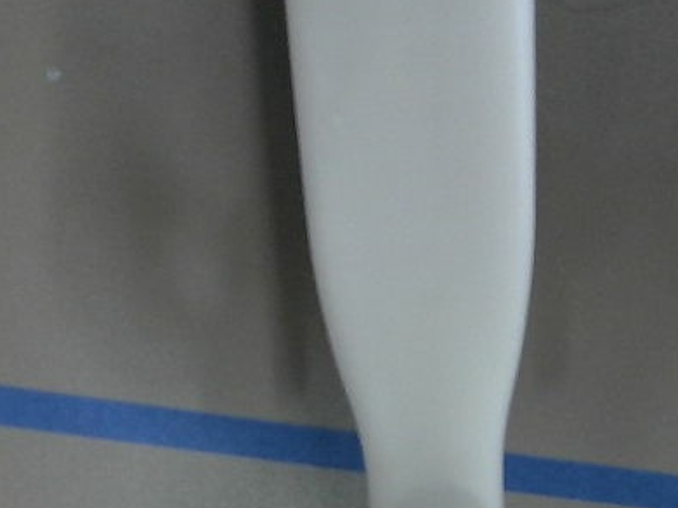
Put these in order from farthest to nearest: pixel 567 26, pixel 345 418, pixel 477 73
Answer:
pixel 345 418 > pixel 567 26 > pixel 477 73

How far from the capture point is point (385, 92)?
0.144 meters

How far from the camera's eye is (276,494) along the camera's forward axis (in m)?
0.201

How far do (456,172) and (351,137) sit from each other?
0.021 meters

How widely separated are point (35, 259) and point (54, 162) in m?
0.023

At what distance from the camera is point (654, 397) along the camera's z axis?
197 millimetres

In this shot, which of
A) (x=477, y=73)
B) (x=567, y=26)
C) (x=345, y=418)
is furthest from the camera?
(x=345, y=418)

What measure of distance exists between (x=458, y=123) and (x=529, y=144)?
1.7 centimetres

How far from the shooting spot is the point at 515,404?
19.7cm

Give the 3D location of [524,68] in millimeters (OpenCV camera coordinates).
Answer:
(35, -35, 149)

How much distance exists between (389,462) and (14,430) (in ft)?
0.316

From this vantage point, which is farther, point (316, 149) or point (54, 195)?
point (54, 195)

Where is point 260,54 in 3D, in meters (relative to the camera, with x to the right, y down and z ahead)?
(-0.017, -0.044, 0.177)

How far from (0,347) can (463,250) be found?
4.47 inches

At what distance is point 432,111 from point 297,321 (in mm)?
68

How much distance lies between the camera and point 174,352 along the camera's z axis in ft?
0.634

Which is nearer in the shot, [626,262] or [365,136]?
[365,136]

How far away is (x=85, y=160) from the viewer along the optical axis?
182 millimetres

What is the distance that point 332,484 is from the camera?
0.200 m

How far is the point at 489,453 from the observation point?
0.153 metres

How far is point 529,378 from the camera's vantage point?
0.195 metres

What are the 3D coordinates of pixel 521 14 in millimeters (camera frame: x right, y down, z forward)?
(34, -45, 147)

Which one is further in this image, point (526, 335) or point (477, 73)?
point (526, 335)
